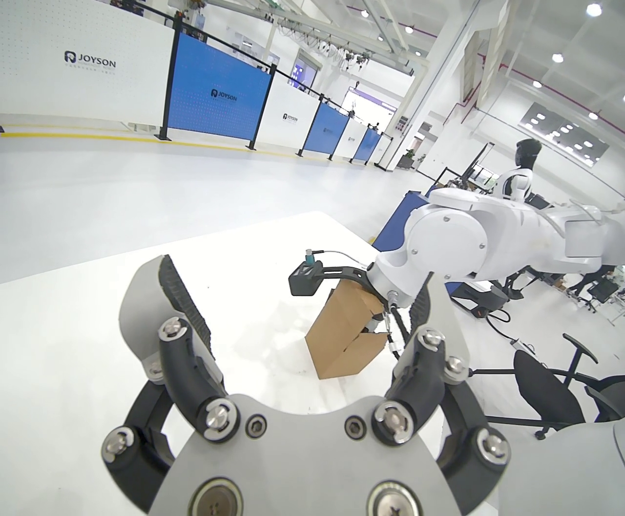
Is the black office chair located at (x=546, y=387) or the carton located at (x=341, y=333) the nearer one?
[A] the carton
[B] the black office chair
[A] the carton
Distance of pixel (x=435, y=78) from the lens?
[A] 12.45 m
[B] 4.35 m
[C] 7.36 m
[B] 4.35 m
Can you measure the black office chair located at (x=546, y=387) to the carton located at (x=341, y=333)?
[A] 1.54 m
[B] 2.96 m
[A] 1.54 m
What depth would a depth sensor at the camera report for pixel (x=396, y=125)?
[A] 5.31 m
[B] 2.98 m
[A] 5.31 m
i need the depth for pixel (x=233, y=86)
[A] 1.38 m
[B] 2.85 m
[B] 2.85 m
does the camera sit more than 5 m from pixel (x=133, y=107)
[A] Yes
[B] No
[B] No
Is it pixel (x=357, y=121) or pixel (x=277, y=77) that's farther from the camera?
[A] pixel (x=357, y=121)
[B] pixel (x=277, y=77)
[A] pixel (x=357, y=121)
What distance separates pixel (x=512, y=311) from the camera?
[A] 4.58 m
[B] 2.86 m
[B] 2.86 m
